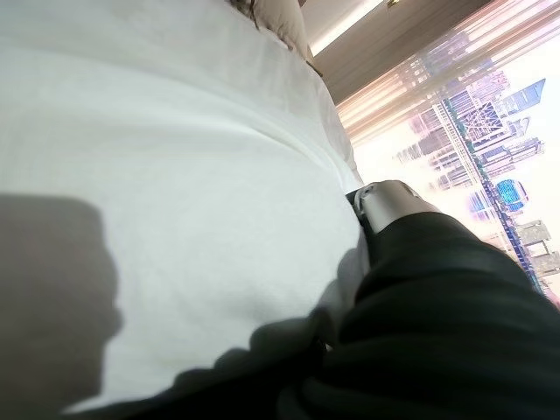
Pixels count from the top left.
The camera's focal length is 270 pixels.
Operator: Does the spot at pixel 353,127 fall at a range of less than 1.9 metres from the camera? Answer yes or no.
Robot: no
